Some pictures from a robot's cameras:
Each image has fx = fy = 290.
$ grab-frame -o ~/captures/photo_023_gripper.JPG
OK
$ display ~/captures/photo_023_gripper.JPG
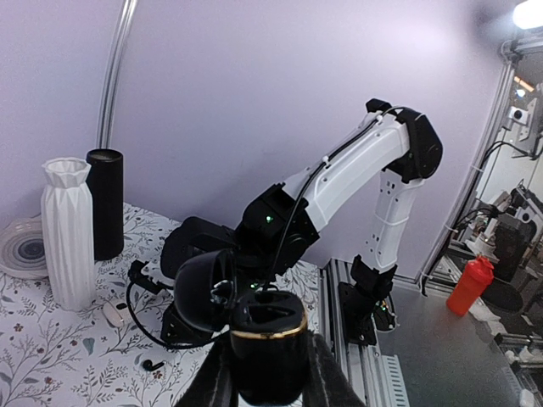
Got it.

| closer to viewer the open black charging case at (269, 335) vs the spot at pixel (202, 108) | the open black charging case at (269, 335) |
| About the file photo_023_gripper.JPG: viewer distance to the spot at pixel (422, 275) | 757 mm |
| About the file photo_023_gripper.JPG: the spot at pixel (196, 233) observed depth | 278 mm |
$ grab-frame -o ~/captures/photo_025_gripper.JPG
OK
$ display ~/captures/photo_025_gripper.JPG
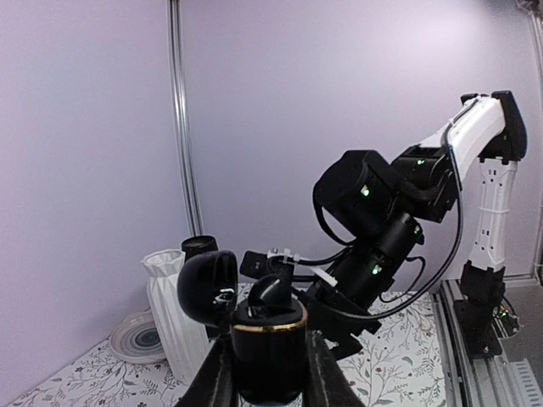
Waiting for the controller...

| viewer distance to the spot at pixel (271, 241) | 831 mm |
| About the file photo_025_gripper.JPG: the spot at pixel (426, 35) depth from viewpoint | 550 mm |
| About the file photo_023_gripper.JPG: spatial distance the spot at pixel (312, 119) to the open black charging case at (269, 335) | 656 mm |
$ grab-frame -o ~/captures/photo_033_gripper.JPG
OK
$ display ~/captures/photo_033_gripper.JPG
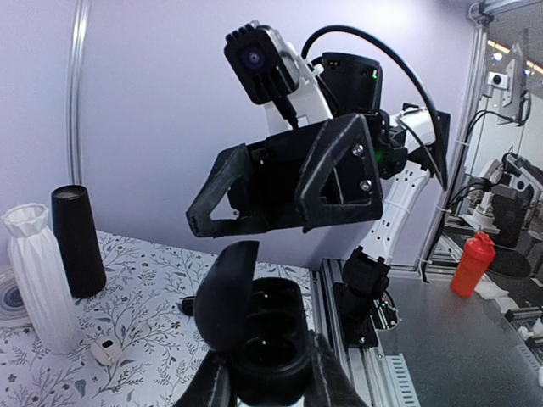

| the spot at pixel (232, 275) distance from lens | 84 mm |
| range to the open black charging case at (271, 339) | 82 mm |
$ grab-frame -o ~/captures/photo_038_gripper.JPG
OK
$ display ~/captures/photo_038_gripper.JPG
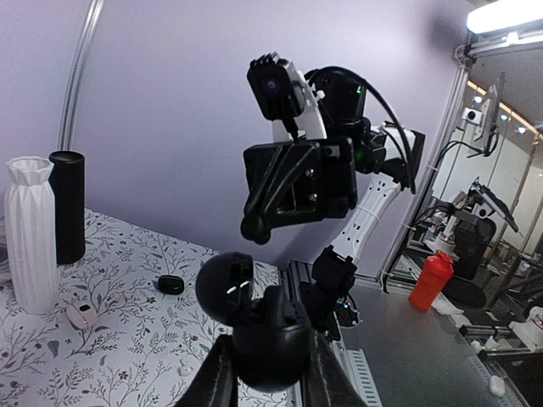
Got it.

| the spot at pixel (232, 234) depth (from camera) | 779 mm |
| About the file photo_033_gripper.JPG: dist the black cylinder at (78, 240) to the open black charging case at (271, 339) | 497 mm |
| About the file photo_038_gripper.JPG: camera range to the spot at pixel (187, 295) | 536 mm |
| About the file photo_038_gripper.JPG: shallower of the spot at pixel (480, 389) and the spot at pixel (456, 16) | the spot at pixel (480, 389) |
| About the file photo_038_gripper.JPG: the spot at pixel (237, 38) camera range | 631 mm |
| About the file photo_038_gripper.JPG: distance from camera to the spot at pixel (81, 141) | 701 mm |
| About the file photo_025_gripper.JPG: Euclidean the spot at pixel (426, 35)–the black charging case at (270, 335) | 750 mm |
